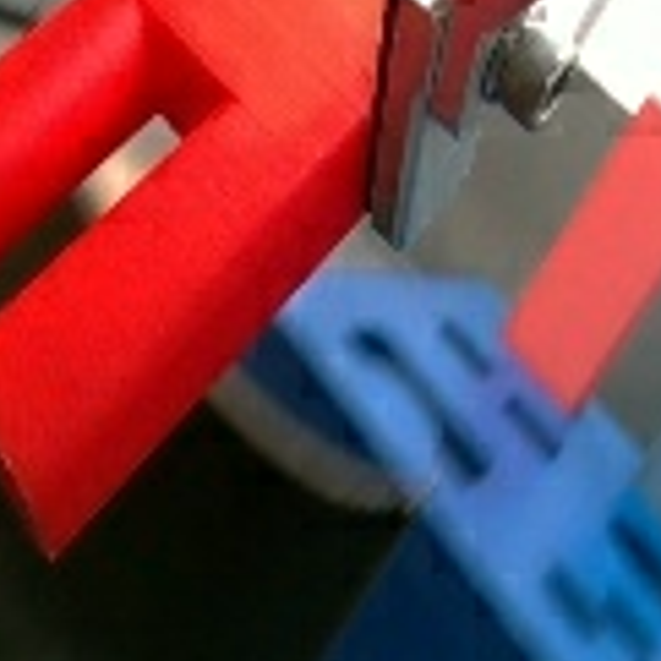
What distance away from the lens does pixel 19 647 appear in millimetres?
167

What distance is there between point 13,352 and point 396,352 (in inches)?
7.76

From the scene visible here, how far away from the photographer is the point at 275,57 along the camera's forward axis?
0.403ft

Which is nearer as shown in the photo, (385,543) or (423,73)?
(423,73)

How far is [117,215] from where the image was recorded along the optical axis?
0.110 metres

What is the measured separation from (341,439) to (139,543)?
0.071 meters

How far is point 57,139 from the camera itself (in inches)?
4.82

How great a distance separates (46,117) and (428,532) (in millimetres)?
135

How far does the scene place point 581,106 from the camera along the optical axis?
1.869 feet

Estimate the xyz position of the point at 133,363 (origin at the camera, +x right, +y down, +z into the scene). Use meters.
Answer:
(-0.024, 0.003, 0.102)

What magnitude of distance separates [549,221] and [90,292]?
500 millimetres

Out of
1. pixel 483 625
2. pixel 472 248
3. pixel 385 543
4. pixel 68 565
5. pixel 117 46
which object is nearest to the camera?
pixel 117 46

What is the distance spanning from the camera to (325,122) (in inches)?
4.67

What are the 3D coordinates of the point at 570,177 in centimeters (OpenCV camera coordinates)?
(15.5, -7.6, 56.9)

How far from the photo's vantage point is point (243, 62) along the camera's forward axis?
122 millimetres

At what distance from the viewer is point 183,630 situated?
172 mm

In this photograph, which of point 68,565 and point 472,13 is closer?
point 472,13

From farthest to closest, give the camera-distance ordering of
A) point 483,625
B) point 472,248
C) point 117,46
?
1. point 472,248
2. point 483,625
3. point 117,46

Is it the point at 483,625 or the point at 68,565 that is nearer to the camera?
the point at 68,565

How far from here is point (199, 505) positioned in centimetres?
17.0

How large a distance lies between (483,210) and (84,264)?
497 millimetres

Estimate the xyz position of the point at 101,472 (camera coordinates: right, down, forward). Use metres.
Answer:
(-0.028, 0.013, 0.103)

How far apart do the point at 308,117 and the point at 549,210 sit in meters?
0.477
